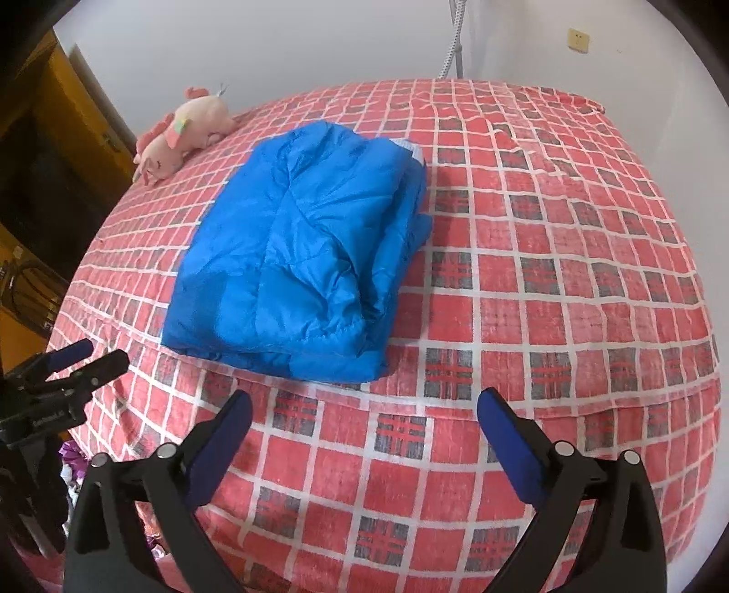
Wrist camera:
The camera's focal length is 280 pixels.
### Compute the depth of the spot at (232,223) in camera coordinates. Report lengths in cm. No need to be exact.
22

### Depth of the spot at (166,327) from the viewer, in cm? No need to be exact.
22

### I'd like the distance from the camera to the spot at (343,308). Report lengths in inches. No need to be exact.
7

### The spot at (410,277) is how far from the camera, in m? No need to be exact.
0.27

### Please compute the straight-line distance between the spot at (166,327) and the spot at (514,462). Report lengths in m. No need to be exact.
0.28

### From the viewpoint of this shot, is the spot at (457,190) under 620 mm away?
yes

